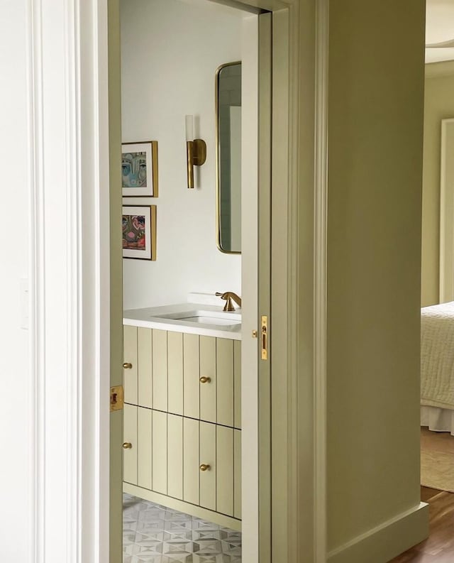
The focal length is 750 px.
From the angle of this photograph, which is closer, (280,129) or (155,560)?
(280,129)

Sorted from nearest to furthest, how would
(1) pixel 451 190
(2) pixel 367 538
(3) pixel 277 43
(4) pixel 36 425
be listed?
(4) pixel 36 425
(3) pixel 277 43
(2) pixel 367 538
(1) pixel 451 190

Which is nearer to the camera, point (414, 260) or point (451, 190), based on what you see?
point (414, 260)

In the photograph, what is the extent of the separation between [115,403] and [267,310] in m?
0.88

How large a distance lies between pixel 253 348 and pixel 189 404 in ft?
2.47

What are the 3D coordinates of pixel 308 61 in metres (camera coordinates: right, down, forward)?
(0.28, -0.74, 2.55)

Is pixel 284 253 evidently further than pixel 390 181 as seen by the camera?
No

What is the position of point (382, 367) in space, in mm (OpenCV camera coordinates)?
(628, 346, 3041)

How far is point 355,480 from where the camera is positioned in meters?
2.91

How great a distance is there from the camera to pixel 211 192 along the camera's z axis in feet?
12.7

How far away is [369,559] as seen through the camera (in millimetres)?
2988

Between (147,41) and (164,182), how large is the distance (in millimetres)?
781

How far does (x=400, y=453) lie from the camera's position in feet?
10.4

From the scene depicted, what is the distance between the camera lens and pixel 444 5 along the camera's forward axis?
191 inches

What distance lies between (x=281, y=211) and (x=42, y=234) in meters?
0.99

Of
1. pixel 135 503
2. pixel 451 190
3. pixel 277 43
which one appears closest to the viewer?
pixel 277 43

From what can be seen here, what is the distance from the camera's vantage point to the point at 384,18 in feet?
9.53

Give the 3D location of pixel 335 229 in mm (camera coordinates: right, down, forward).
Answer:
(391, -187, 2730)

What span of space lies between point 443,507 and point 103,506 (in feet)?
7.80

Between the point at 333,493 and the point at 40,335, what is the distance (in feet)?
4.88

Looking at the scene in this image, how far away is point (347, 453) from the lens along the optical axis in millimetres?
2865

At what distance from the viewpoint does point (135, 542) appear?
10.6 feet

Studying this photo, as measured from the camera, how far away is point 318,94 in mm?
2576
